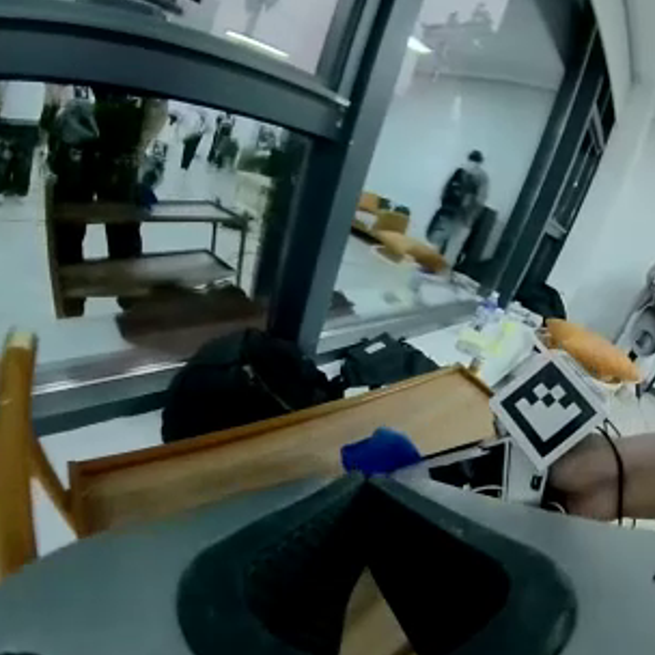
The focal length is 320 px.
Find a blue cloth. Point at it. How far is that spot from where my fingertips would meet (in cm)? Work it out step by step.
Where the fingertips would meet: pixel (381, 467), depth ≈ 11.0 cm
Blue cloth: pixel (386, 451), depth ≈ 29.9 cm
Forward = object depth - fingertip depth = 29.9 - 11.0 = 18.9 cm
Right of the fingertips ≈ 1.9 cm
Down from the fingertips ≈ 7.5 cm
Total distance = √(forward² + right² + down²) = √(18.9² + 1.9² + 7.5²) = 20.4 cm
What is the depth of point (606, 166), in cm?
215.6
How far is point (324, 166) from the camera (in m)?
0.657
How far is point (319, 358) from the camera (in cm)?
98.2
